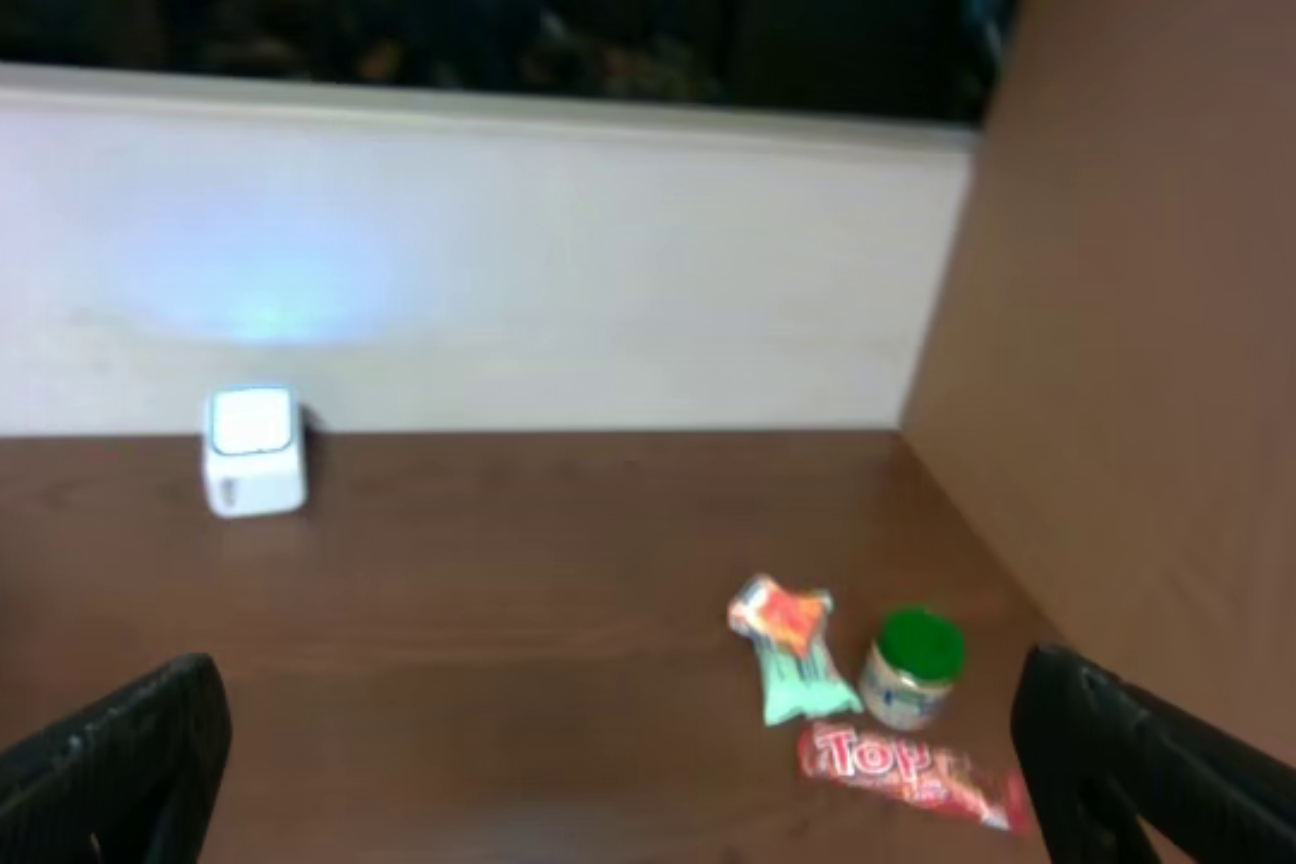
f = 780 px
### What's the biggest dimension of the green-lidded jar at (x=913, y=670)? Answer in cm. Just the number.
9.8

